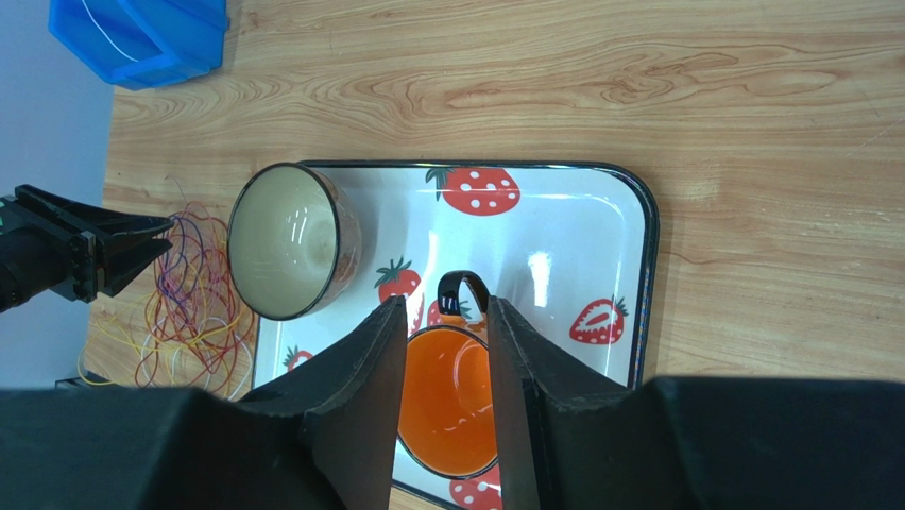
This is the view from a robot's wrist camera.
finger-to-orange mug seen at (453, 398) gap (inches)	8.4
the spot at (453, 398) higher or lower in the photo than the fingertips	lower
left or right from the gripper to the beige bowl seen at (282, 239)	left
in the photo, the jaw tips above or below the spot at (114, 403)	above
